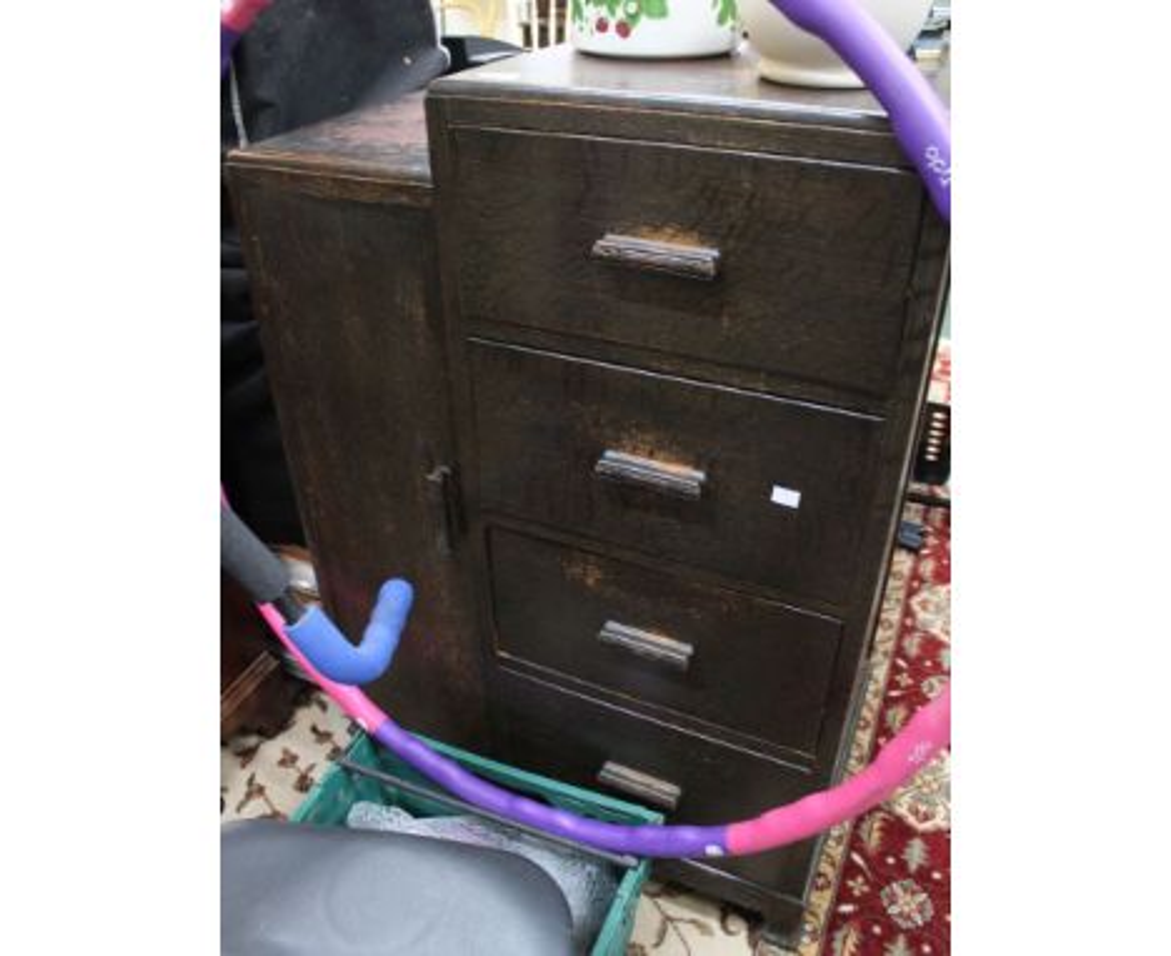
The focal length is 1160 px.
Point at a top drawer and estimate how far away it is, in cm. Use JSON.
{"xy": [691, 254], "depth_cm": 113.8}
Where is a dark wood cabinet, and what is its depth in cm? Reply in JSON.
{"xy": [606, 416], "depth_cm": 130.2}
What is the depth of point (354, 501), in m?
1.620
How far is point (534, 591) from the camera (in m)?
1.519
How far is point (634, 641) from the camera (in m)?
1.453
